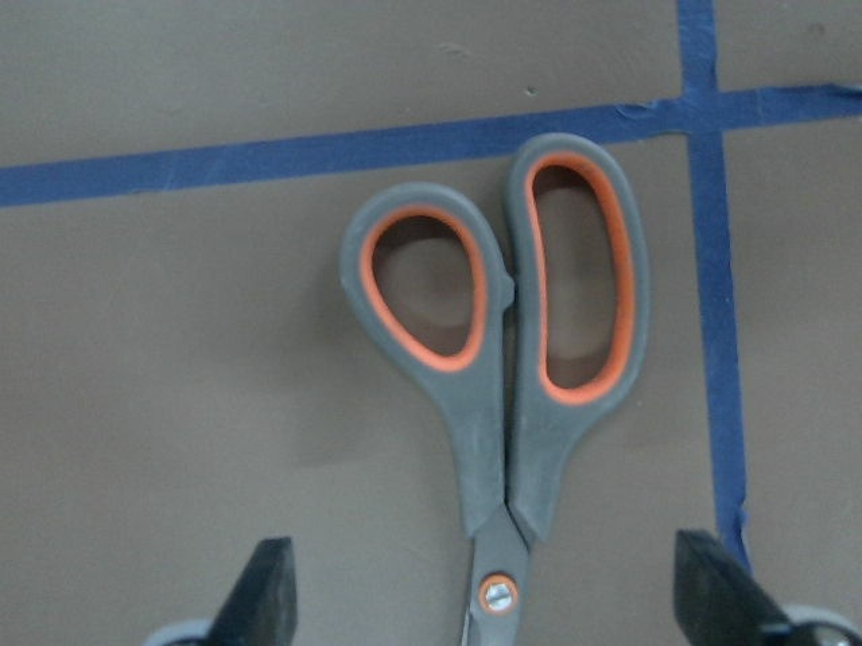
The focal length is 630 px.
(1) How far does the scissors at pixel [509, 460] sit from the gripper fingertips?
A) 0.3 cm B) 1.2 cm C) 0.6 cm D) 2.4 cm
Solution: D
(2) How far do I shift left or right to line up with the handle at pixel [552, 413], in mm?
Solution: right: 19 mm
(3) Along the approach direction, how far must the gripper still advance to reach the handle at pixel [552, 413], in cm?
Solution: 0.6 cm
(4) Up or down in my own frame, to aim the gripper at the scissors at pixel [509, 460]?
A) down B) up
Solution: B
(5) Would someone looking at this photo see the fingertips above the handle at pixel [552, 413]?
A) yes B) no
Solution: B
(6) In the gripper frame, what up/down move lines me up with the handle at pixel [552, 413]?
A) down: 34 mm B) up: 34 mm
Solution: B
